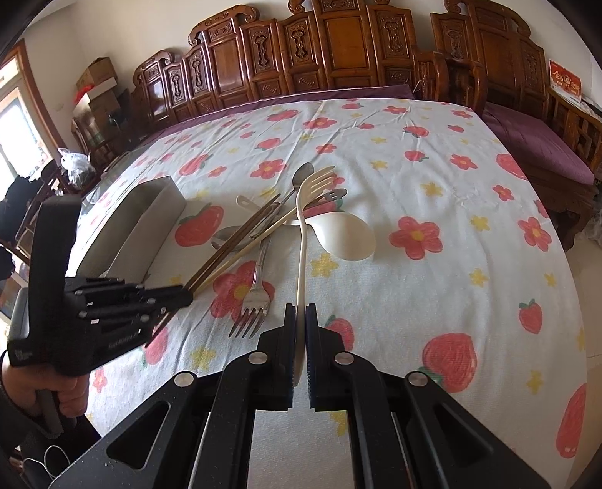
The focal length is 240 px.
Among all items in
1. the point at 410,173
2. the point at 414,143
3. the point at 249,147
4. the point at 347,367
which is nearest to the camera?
the point at 347,367

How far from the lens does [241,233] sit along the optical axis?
250 mm

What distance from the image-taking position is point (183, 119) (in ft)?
4.56

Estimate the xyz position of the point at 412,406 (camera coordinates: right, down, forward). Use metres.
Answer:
(0.033, 0.047, 0.052)

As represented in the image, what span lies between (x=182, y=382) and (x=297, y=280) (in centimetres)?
15.9

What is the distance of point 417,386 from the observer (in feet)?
0.19

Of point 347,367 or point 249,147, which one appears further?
point 249,147

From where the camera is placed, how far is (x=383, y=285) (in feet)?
0.63

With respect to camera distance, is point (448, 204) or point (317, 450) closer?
point (317, 450)

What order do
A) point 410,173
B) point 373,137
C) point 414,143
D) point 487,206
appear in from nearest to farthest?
point 487,206
point 410,173
point 414,143
point 373,137

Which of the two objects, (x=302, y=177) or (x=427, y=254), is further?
(x=302, y=177)

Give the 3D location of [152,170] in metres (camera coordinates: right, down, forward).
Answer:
(-0.401, -0.204, 0.529)

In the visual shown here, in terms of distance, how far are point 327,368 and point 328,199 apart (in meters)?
0.22

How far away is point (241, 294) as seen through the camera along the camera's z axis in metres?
0.22

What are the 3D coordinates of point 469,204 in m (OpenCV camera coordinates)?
(0.201, -0.050, 0.228)

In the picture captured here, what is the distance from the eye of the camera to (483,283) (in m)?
0.17

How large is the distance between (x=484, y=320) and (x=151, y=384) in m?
0.31

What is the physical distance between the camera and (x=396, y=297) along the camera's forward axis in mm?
183

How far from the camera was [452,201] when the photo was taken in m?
0.24

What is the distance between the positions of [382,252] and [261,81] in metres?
1.33

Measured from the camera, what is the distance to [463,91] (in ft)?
1.78

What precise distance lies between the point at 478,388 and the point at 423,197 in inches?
8.34

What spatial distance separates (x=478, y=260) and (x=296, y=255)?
184 mm
